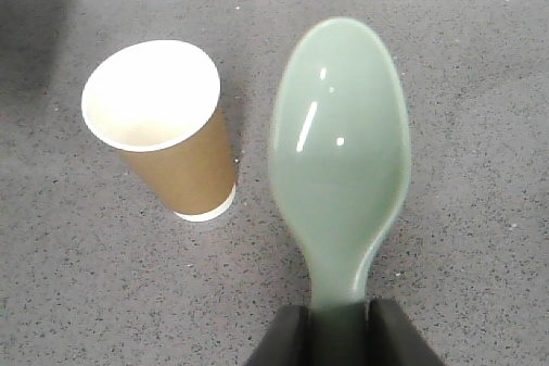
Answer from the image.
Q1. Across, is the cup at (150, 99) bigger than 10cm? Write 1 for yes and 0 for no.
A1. 0

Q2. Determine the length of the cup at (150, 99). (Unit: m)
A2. 0.131m.

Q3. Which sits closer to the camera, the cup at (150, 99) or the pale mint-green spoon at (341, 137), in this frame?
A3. The pale mint-green spoon.

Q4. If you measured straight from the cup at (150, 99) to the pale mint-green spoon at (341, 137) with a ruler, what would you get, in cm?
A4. 27.5cm.

